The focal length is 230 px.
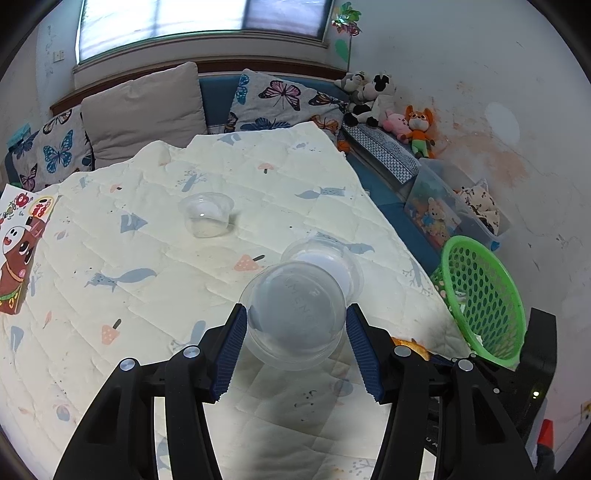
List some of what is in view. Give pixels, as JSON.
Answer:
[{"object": "clear plastic cup", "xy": [296, 318]}]

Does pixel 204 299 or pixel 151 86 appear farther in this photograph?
pixel 151 86

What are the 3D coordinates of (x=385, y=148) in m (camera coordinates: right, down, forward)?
(0.446, -0.506, 0.971)

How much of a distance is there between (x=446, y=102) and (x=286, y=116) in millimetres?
809

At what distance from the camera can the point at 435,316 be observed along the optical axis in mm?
246

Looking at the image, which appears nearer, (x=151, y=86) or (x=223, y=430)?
(x=223, y=430)

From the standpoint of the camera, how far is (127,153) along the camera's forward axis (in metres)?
0.741

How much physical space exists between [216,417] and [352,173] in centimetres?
42.4

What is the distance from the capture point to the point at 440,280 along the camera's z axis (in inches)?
12.16

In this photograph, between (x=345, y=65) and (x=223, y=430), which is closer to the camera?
(x=223, y=430)

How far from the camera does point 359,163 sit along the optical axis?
1.113 metres

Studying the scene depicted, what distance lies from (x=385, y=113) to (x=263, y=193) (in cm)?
105.8

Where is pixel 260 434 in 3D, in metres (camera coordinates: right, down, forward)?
(-0.029, 0.155, 0.146)

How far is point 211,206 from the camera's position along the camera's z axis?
0.775 ft

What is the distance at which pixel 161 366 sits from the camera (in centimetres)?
7.1

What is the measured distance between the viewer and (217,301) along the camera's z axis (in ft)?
0.715

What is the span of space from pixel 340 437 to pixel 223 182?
1.205 feet

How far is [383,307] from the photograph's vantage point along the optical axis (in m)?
0.246
